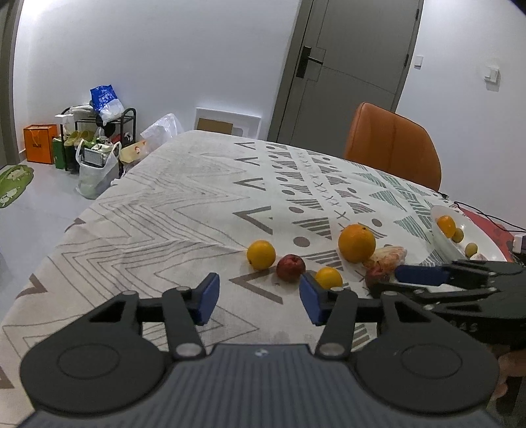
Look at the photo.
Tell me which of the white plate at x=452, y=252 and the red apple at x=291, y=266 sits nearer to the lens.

Looks like the red apple.

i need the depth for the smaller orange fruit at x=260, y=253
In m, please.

I'd say 0.203 meters.

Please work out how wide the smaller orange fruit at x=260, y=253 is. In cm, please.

About 2.5 centimeters across.

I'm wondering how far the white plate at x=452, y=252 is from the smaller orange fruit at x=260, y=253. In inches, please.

Looks like 10.6 inches.

